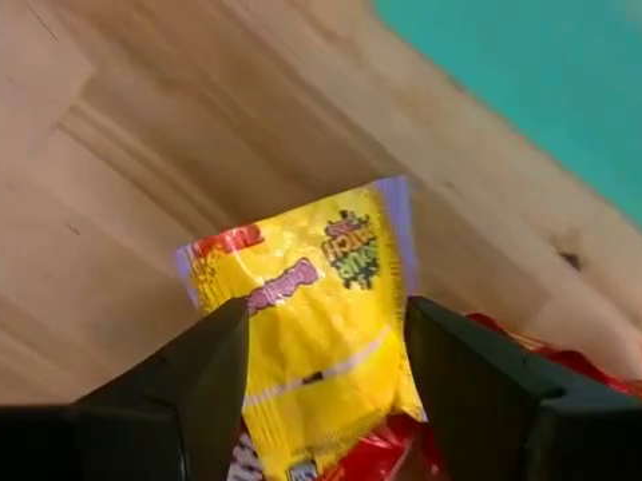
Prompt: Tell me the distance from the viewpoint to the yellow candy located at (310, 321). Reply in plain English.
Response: Seen from the camera, the yellow candy located at (310, 321) lies at a depth of 12.1 centimeters.

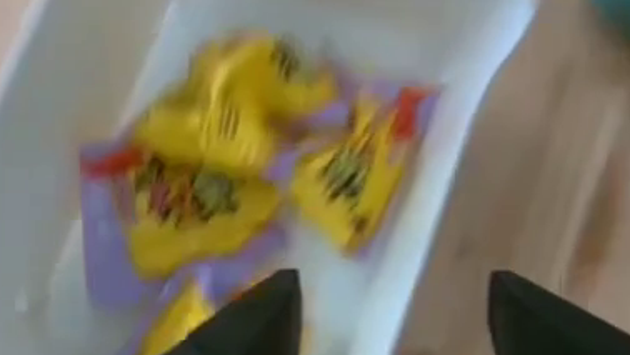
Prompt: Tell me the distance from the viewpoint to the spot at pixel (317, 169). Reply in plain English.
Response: Seen from the camera, the spot at pixel (317, 169) lies at a depth of 20.6 centimeters.

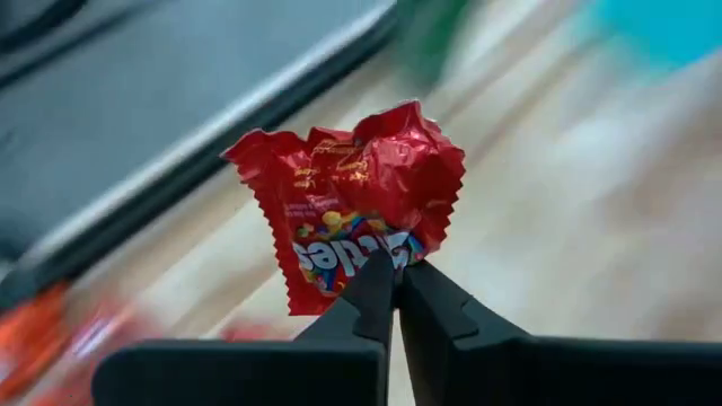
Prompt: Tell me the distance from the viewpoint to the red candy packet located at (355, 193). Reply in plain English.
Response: Seen from the camera, the red candy packet located at (355, 193) lies at a depth of 10.1 centimeters.

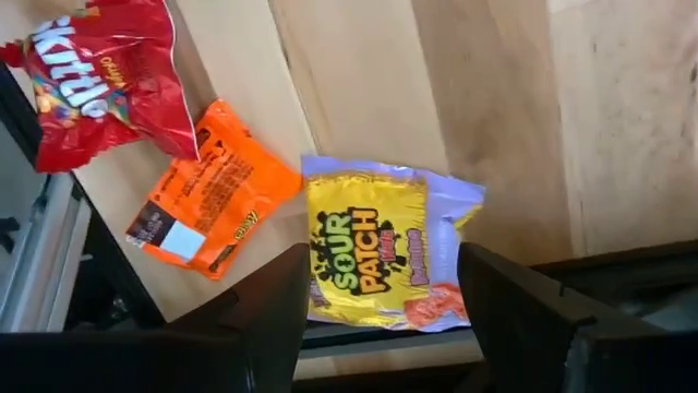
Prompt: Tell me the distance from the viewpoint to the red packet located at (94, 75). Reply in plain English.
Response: Seen from the camera, the red packet located at (94, 75) lies at a depth of 12.7 centimeters.

